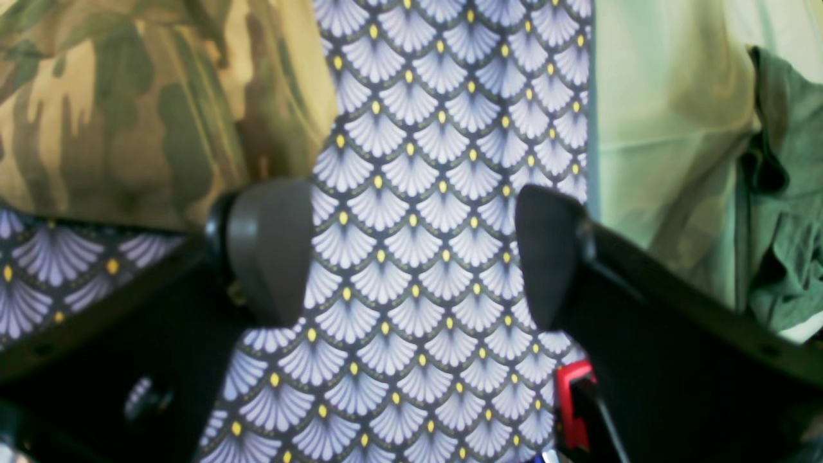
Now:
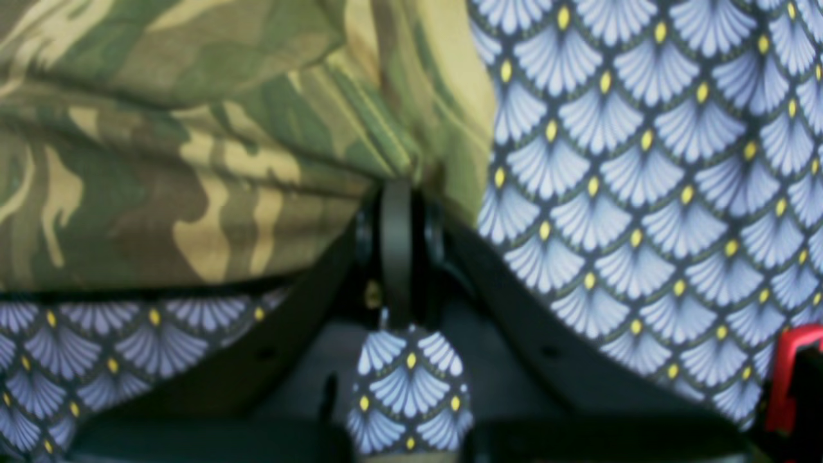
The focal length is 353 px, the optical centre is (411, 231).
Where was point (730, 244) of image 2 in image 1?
[510, 318]
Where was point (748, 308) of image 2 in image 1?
[531, 359]
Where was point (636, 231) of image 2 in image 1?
[449, 318]
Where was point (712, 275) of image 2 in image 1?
[503, 341]
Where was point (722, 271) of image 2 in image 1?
[509, 337]
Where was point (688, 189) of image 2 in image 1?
[477, 285]
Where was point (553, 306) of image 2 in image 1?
[398, 383]
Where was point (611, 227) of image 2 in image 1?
[432, 318]
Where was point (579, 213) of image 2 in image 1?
[408, 311]
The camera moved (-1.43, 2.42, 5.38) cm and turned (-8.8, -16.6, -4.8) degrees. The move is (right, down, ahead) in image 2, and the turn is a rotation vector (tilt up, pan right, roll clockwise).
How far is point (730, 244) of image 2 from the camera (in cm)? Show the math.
Match in image 1: (510, 318)
Lens distortion: small
Without the rotation = (510, 318) rotated by (8.8, 16.6, 4.8) degrees = (622, 283)
Disparity in x = 622 - 730 = -108 px
Pixels from centre = 622 - 411 = 211 px
Depth = (focal length × move right - pixels from centre × move ahead) / disparity = (353 × (-1.43) - 211 × 5.38) / (-108) = (-504.79 - 1135.18) / (-108) = -1639.97 / (-108) = 15.2 cm
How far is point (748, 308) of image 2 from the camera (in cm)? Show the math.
Match in image 1: (531, 359)
Lens distortion: small
Without the rotation = (531, 359) rotated by (8.8, 16.6, 4.8) degrees = (641, 329)
Disparity in x = 641 - 748 = -107 px
Pixels from centre = 641 - 411 = 230 px
Depth = (focal length × move right - pixels from centre × move ahead) / disparity = (353 × (-1.43) - 230 × 5.38) / (-107) = (-504.79 - 1237.4) / (-107) = -1742.19 / (-107) = 16.3 cm
